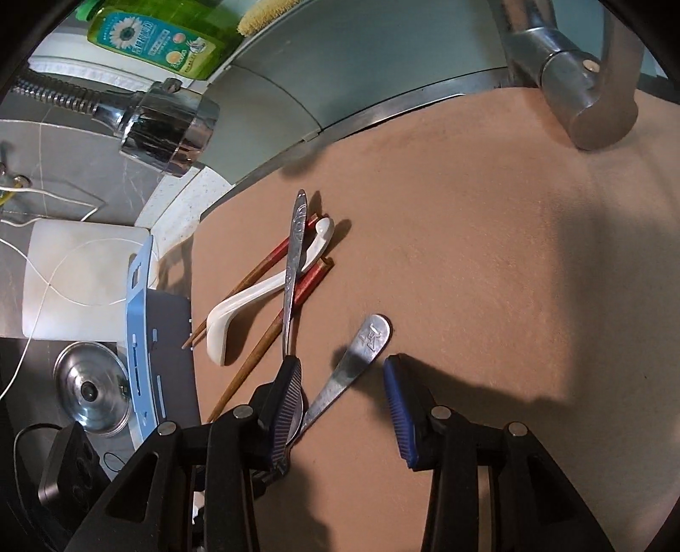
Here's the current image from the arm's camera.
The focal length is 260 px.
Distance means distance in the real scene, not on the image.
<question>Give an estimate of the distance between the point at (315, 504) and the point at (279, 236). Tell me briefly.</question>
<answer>It's about 7.7 inches.</answer>
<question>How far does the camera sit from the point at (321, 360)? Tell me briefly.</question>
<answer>It's 5.7 inches away.</answer>
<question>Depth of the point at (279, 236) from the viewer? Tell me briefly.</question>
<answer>Close to 6.9 inches.</answer>
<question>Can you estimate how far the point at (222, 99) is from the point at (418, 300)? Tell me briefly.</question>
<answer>I'd say 8.2 inches.</answer>
